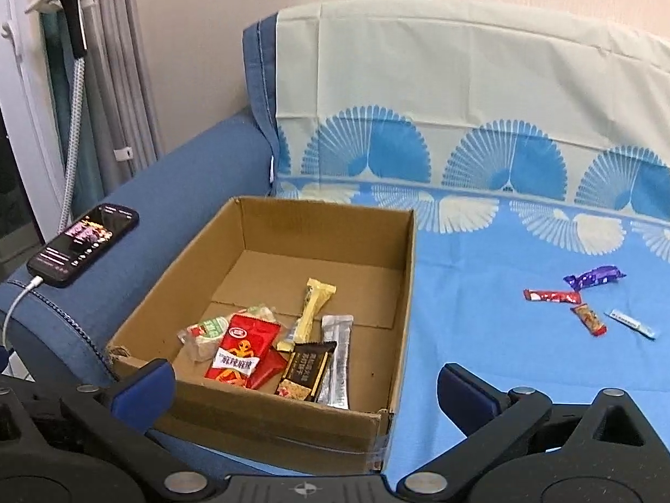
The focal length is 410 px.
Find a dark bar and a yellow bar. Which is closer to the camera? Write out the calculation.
Dark bar: pixel (307, 369), depth ≈ 44.0 cm
Yellow bar: pixel (313, 304), depth ≈ 52.2 cm
Depths: 44.0 < 52.2
Answer: dark bar
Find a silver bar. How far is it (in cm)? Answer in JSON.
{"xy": [341, 361], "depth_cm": 45.8}
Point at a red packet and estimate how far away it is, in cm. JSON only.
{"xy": [242, 351], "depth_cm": 45.9}
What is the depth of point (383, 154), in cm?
81.5
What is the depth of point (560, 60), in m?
0.621
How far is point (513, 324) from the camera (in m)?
0.533
